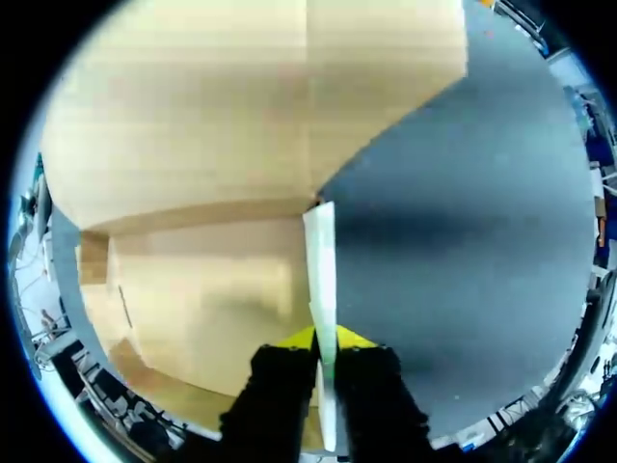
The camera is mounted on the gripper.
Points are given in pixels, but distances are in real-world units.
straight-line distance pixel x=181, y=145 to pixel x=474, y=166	19.0 centimeters
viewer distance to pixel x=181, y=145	9.8 centimeters
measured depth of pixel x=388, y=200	9.8 centimeters
